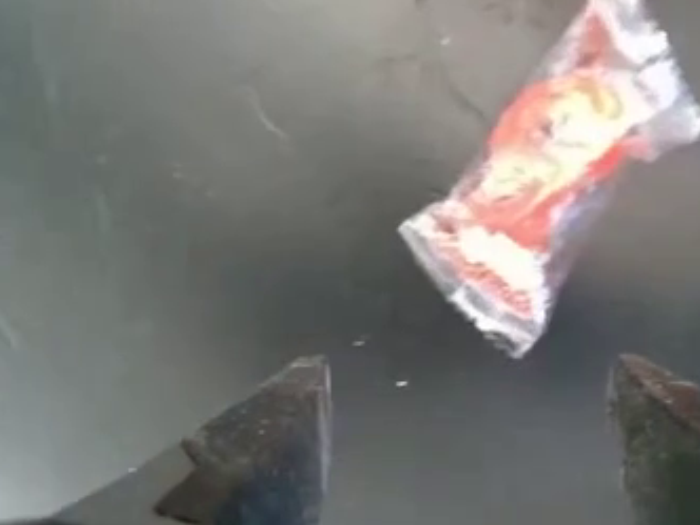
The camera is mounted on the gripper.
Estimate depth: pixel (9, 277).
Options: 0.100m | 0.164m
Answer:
0.164m
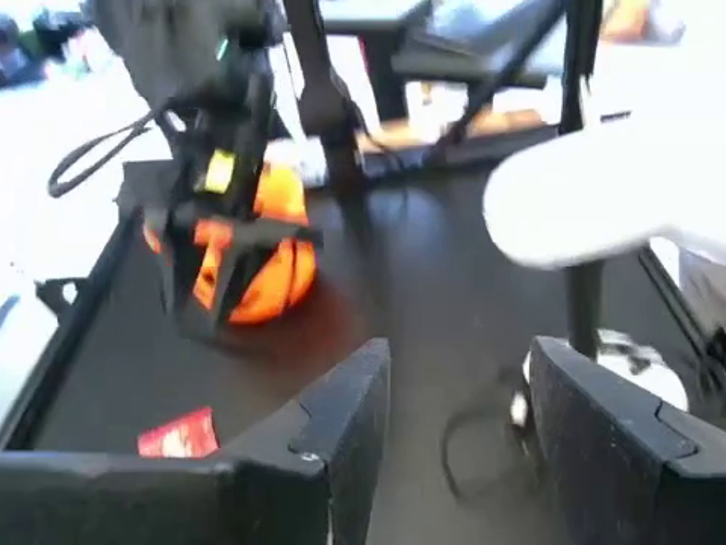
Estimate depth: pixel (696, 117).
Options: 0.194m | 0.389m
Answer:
0.194m
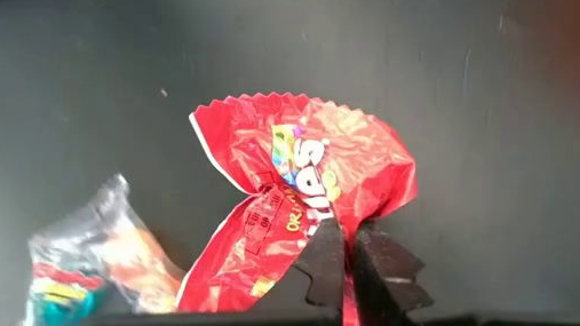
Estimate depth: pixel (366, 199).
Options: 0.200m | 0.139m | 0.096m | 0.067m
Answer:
0.096m
